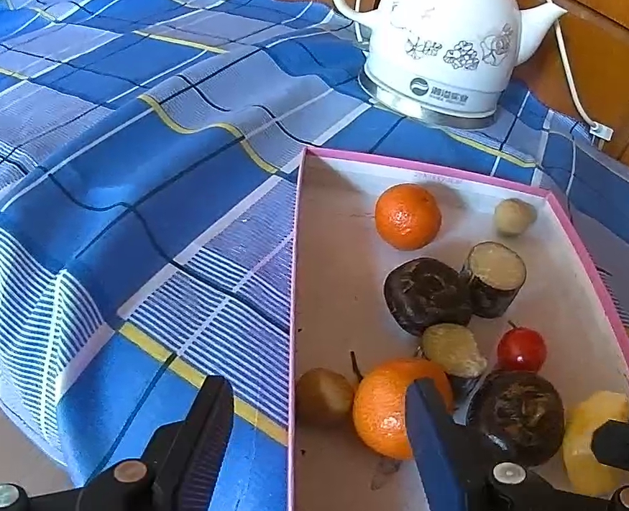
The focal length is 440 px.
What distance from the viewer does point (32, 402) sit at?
0.599 feet

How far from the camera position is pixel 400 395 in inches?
6.00

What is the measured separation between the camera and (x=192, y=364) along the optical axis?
18.9cm

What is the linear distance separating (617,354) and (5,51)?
0.703 metres

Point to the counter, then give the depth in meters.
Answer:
[91,172], 0.266 meters

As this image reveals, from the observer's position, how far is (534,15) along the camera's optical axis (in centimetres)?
35.7

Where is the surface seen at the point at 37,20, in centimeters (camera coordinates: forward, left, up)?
(50.5, 41.9, 36.1)

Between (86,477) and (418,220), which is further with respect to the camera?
(418,220)

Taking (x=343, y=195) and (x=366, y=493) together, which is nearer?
(x=366, y=493)

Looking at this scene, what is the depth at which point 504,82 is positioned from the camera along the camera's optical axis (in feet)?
1.283

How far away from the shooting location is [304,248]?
0.808ft

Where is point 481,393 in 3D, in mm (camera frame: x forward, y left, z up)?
(178, -74, -60)

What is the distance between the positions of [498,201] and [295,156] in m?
0.153

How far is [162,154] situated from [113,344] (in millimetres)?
142

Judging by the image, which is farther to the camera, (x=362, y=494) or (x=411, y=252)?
(x=411, y=252)

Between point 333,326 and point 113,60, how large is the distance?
15.66 inches

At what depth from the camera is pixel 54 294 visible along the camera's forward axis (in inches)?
7.36

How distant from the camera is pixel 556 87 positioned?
1.625 ft
